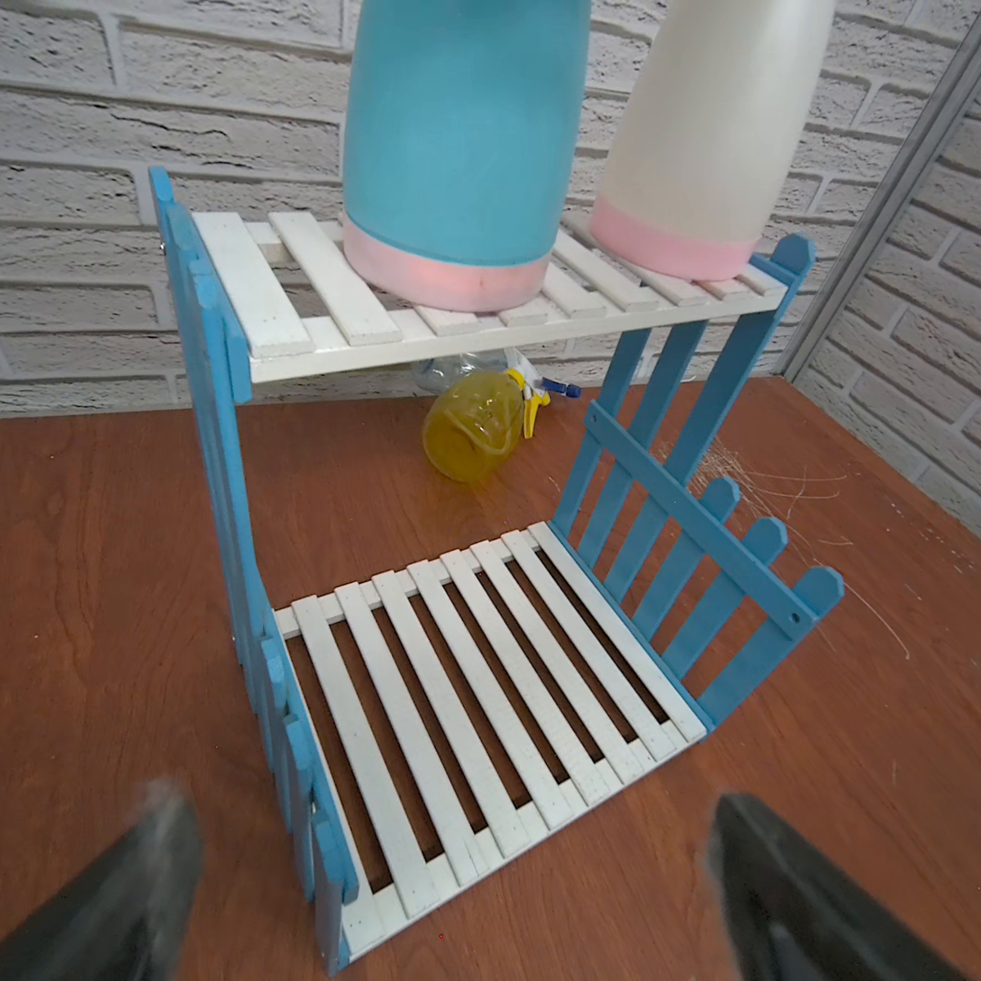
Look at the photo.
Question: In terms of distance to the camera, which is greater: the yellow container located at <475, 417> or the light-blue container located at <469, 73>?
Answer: the yellow container

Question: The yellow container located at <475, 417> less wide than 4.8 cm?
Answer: no

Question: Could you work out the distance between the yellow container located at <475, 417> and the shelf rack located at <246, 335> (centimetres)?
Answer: 37.9 cm

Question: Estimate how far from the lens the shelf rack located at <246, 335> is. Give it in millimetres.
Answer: 170 mm

